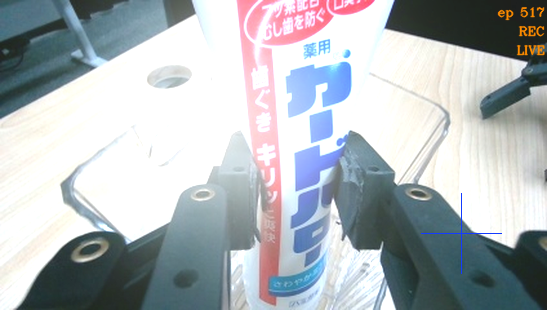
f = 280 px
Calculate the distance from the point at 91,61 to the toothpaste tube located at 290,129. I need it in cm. 162.5 cm
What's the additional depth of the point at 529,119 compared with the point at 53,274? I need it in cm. 22.4 cm
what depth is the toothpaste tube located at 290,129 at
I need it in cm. 8.0 cm
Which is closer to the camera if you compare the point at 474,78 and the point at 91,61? the point at 474,78
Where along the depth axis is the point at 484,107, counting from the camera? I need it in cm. 26.1 cm
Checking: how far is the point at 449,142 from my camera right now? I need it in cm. 25.0 cm
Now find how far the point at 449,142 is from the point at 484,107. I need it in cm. 5.3 cm
